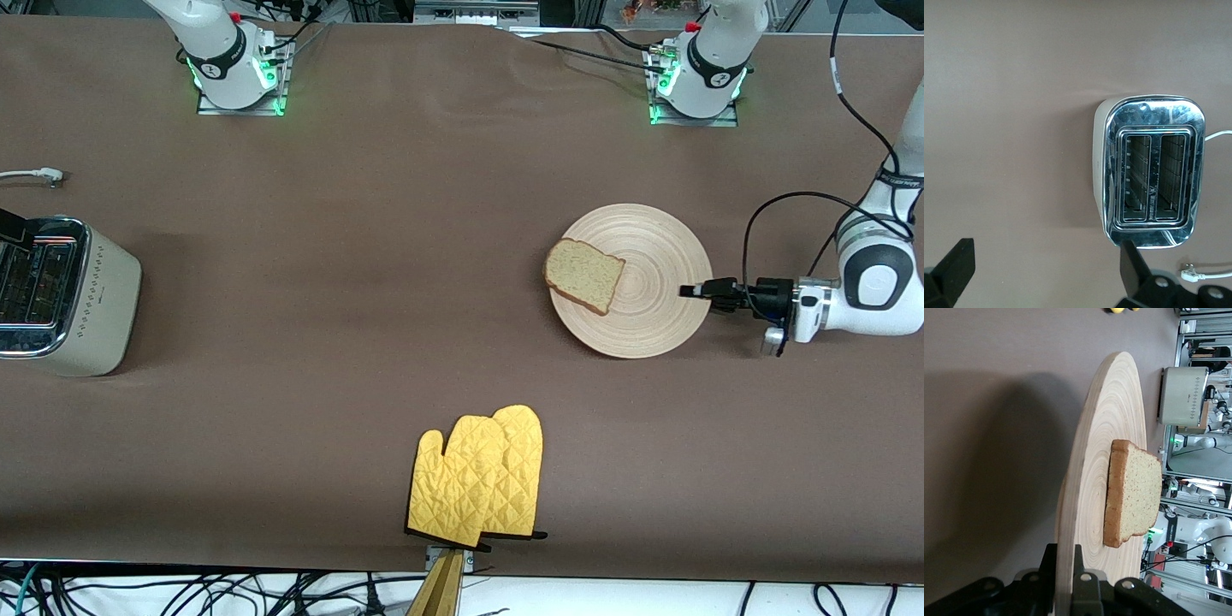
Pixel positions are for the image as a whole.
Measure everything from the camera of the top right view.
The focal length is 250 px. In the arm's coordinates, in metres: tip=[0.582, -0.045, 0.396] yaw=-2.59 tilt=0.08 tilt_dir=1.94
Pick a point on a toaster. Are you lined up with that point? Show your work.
Toaster: at (1150, 169)
Spot straight below the gripper: (1062, 147)
Offset right in the image ≈ 0.138 m
Offset up in the image ≈ -0.006 m
Image right, in the arm's axes = (cos(yaw), sin(yaw)) = (cos(-2.59), sin(-2.59)) = (-0.852, -0.524)
Image up, in the arm's axes = (-sin(yaw), cos(yaw)) = (0.524, -0.852)
Move = offset right × image right + offset up × image up = 0.138 × (-0.852, -0.524) + (-0.006) × (0.524, -0.852) = (-0.121, -0.067) m
New position = tip + move = (0.582, -0.045) + (-0.121, -0.067) = (0.461, -0.112) m
Length of the move = √((-0.121)² + (-0.067)²) = 0.138 m
Lined up (within 0.02 m)? 0.138 ≥ 0.02, so no
